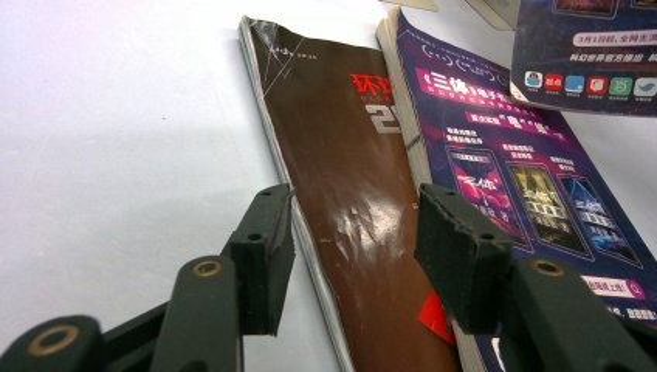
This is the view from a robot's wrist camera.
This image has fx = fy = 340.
How much is the distance from the point at column 374, row 124 to the point at column 589, row 270 (cm)? -> About 14.7 centimeters.
depth of the point at column 550, row 151
(in cm) -> About 25.0 centimeters.
Could you figure out which of the point at column 561, row 84 and the point at column 516, row 189 is farther away? -> The point at column 561, row 84.
In this photo, does the point at column 414, row 202 lie less than 10 centimeters from the point the shot was taken from? -> No.
Which is farther out, the point at column 589, row 270 or the point at column 120, row 86? -> The point at column 589, row 270.
